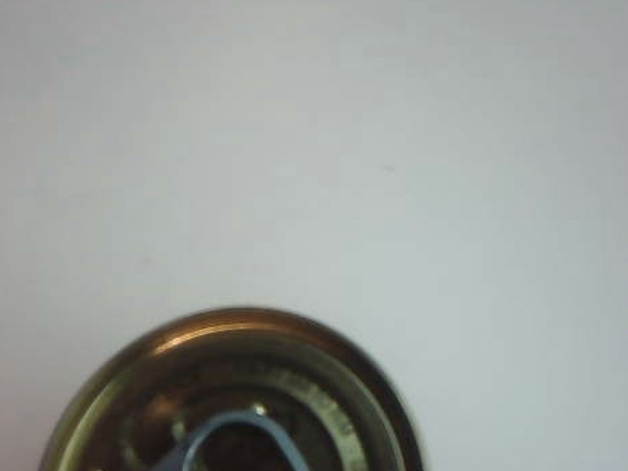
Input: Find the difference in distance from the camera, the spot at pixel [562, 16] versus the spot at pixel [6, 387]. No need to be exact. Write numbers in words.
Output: nine centimetres
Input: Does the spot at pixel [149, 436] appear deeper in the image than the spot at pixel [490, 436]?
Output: no
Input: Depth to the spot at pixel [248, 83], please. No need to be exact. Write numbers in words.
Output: twenty-three centimetres
